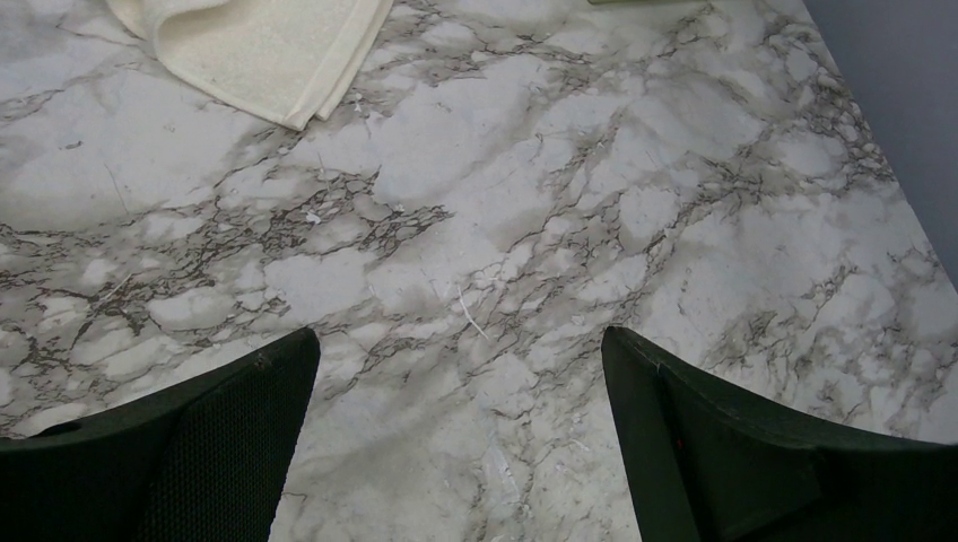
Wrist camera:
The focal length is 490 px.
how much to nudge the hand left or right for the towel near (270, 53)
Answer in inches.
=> left 5.0
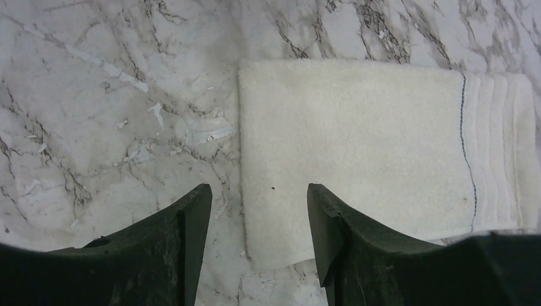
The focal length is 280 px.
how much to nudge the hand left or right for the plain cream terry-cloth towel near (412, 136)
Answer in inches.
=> right 5.2
